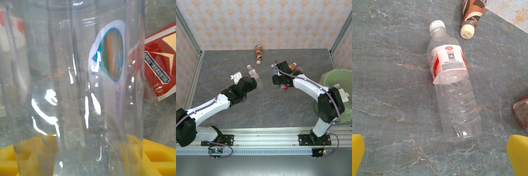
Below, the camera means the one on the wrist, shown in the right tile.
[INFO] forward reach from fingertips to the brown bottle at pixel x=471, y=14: 0.320 metres.
